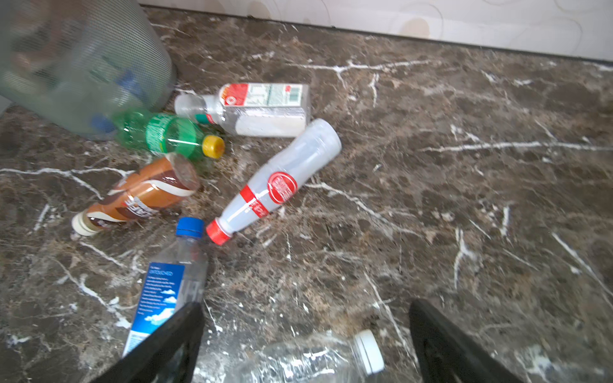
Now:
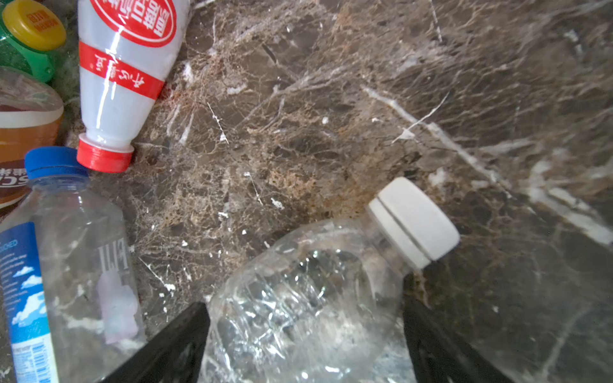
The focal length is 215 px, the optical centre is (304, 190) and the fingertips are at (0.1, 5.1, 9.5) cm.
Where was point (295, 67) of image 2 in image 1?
[337, 244]
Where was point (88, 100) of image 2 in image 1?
[233, 208]
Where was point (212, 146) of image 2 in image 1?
[280, 258]
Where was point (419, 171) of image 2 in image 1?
[376, 325]
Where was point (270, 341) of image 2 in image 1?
out of view
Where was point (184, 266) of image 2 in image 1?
[234, 319]
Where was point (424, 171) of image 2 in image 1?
[378, 327]
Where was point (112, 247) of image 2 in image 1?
[187, 283]
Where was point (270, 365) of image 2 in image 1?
out of view
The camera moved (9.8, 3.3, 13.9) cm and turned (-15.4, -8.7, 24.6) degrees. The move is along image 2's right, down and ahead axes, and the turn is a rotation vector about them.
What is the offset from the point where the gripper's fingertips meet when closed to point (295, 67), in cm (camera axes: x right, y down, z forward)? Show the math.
In image 1: (337, 244)
Lens distortion: small, but non-square pixels can throw off triangulation
Estimated depth ≈ 13.7 cm
Right of the camera ≈ -0.6 cm
Down from the camera ≈ -7.3 cm
From the fingertips = (right, down, depth) − fingertips = (-0.6, -7.3, 13.7) − (0.1, 5.1, 9.5) = (-0.7, -12.4, 4.2) cm
Would the fingertips close on that exact spot? no
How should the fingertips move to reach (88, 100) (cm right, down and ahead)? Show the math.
In image 1: (233, 208)
Lens distortion: small
Without the rotation = (233, 208) rotated by (15.4, 8.7, -24.6) degrees = (268, 172)
Parallax in x = 268 − 88 = 180 px
Pixels from centre = 268 − 304 = -36 px
Depth = (focal length × move right − pixels from centre × move ahead) / parallax = (215 × 9.8 − (-36) × 13.9) / 180 = (2107 − (-500.4)) / 180 = 2607.4 / 180 = 14.5 cm
Right of the camera ≈ -14.7 cm
Down from the camera ≈ -5.7 cm
From the fingertips = (right, down, depth) − fingertips = (-14.7, -5.7, 14.5) − (0.1, 5.1, 9.5) = (-14.8, -10.8, 5.0) cm
Would the fingertips close on that exact spot? no
